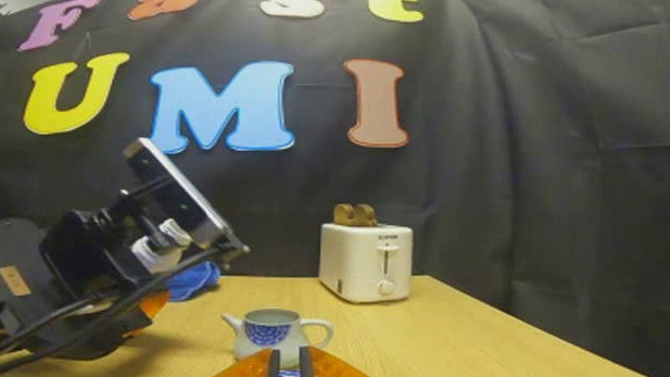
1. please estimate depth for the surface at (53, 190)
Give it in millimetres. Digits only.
660
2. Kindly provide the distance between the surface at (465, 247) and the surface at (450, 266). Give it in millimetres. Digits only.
70
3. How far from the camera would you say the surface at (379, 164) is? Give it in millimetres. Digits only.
819
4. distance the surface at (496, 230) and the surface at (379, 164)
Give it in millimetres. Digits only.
359
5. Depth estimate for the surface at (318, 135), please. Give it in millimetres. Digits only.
794
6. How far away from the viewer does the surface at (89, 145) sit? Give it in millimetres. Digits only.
685
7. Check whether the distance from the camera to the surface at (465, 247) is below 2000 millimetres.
Yes
